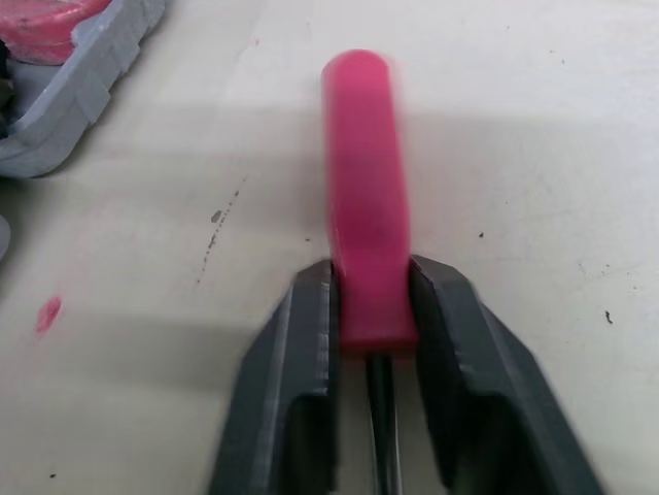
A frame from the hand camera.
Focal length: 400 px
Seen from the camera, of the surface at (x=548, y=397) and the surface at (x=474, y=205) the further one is the surface at (x=474, y=205).
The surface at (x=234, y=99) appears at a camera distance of 13.0 centimetres.
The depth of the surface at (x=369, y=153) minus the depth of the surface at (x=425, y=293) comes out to 2.5 centimetres.
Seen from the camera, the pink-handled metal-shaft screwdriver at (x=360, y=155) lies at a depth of 10.5 centimetres.
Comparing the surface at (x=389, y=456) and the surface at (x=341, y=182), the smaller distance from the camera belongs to the surface at (x=389, y=456).
